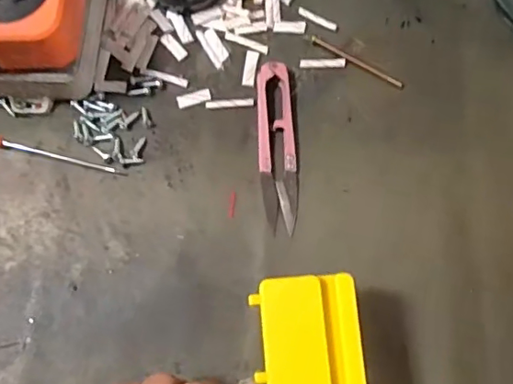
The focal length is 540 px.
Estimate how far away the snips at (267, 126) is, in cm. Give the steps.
Edge pixels: (267, 61), (275, 232)
Physical size: about 10.0 cm
Size in pixels = sqrt((275 - 267)^2 + (232 - 61)^2) = 171 px
Distance from the camera = focal length * physical size / size in pixels = 540 * 10.0 / 171 = 31.6 cm
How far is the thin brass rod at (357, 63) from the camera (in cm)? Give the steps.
Edge pixels: (310, 37), (404, 86)
Physical size: about 6.6 cm
Size in pixels = sqrt((404 - 310)^2 + (86 - 37)^2) = 106 px
Distance from the camera = focal length * physical size / size in pixels = 540 * 6.6 / 106 = 33.6 cm
